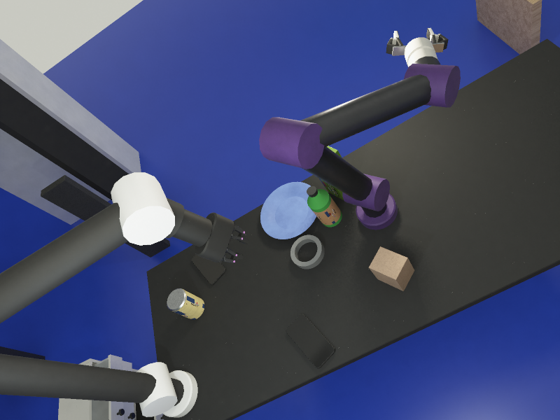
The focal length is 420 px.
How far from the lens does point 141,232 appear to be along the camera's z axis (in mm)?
788

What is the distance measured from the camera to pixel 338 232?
130.2 centimetres

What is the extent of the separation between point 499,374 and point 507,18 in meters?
1.739

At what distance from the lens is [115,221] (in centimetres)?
77.5

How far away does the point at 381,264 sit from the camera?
109.1 cm

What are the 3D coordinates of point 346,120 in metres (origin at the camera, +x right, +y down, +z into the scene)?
(0.136, -0.182, 0.855)

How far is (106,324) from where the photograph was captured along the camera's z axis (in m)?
2.653

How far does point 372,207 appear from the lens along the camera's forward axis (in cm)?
113.5

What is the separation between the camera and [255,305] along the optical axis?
1.310 meters

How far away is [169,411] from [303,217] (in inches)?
27.98

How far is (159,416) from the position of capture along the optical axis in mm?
2006

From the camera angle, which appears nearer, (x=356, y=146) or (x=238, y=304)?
(x=238, y=304)

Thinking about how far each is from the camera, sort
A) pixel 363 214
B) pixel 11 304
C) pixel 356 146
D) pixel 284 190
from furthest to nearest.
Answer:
pixel 356 146, pixel 284 190, pixel 363 214, pixel 11 304

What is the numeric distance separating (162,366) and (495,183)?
3.509ft

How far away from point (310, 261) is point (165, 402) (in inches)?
22.17

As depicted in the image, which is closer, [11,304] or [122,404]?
[11,304]

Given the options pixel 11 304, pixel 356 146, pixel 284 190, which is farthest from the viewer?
pixel 356 146

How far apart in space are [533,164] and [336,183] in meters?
0.570

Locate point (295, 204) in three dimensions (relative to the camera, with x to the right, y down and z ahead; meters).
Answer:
(0.051, -0.020, 1.424)

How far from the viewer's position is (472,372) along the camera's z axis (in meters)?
1.655

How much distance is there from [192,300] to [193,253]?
0.234 metres

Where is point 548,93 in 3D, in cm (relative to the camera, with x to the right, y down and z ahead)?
(77.4, -33.6, 121.1)
